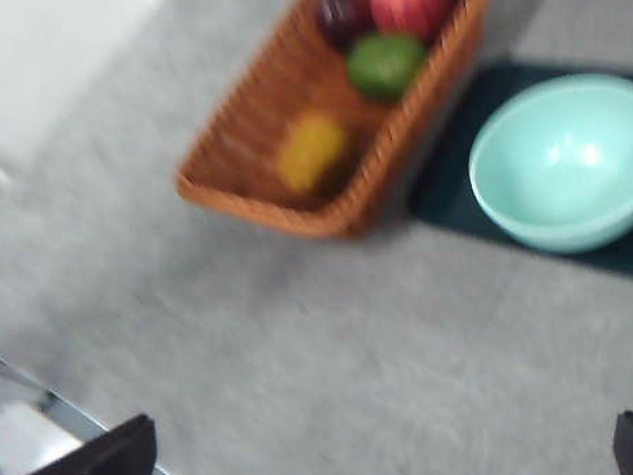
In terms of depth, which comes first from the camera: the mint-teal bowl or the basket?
The mint-teal bowl.
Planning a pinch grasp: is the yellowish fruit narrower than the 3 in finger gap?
Yes.
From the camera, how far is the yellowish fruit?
19 in.
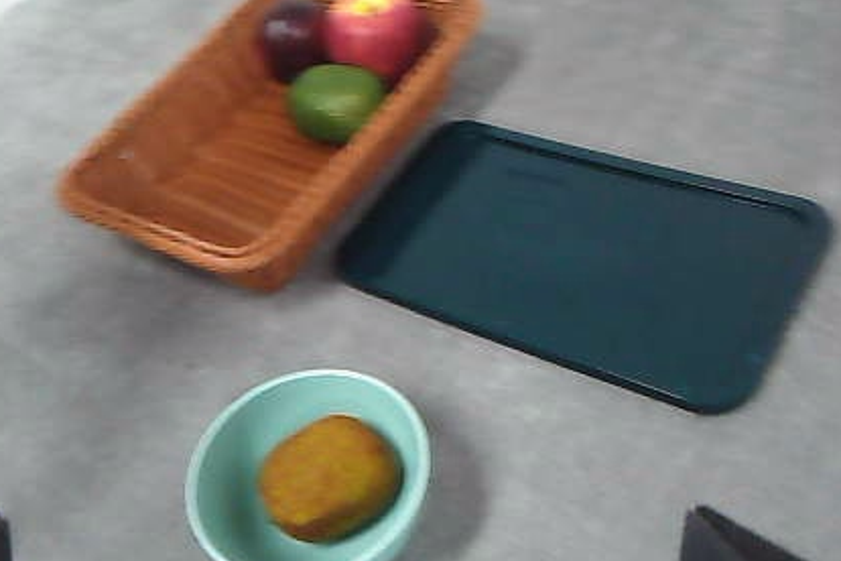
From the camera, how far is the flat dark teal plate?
22 in.
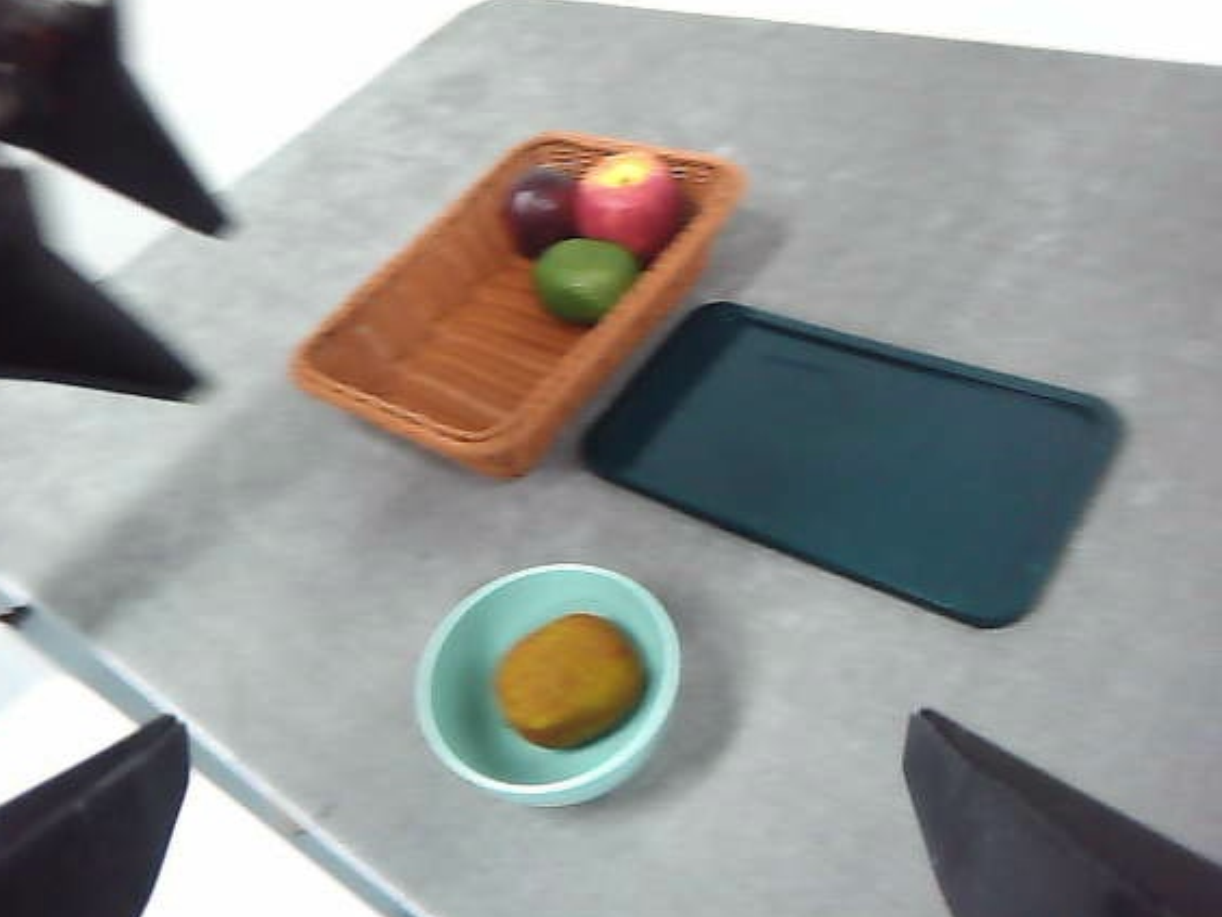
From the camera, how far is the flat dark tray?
22 in.
